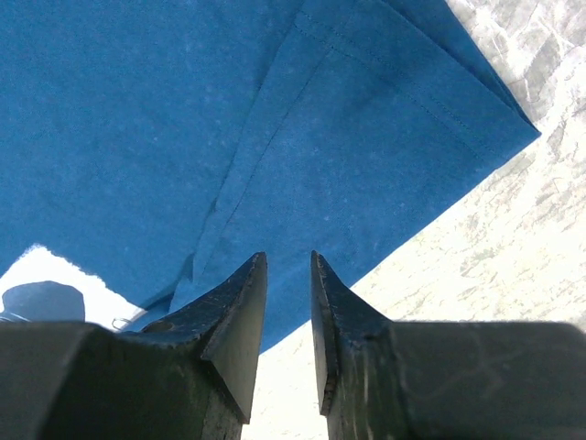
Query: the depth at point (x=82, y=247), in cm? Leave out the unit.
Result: 23.9
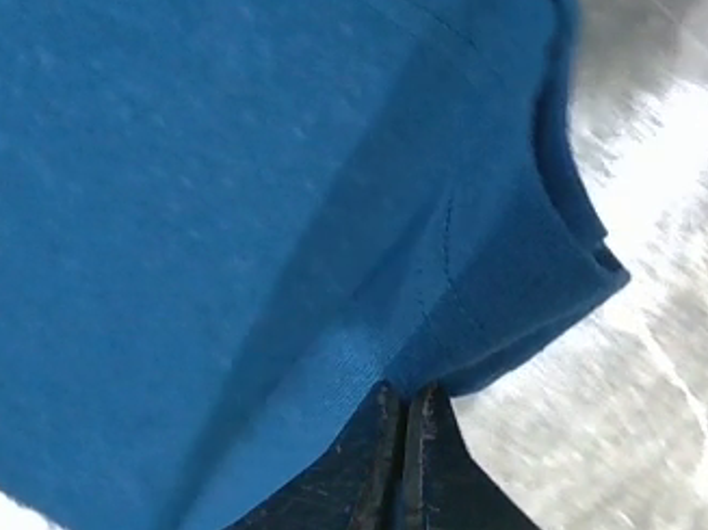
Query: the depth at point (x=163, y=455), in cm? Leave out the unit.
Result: 27.8
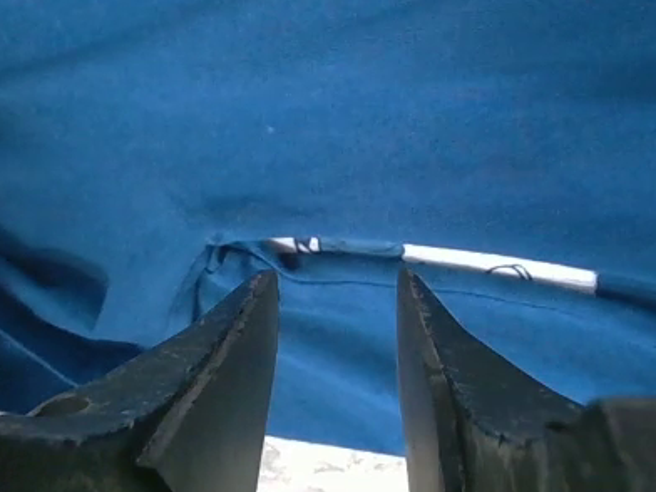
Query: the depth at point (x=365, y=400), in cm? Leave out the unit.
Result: 26.8
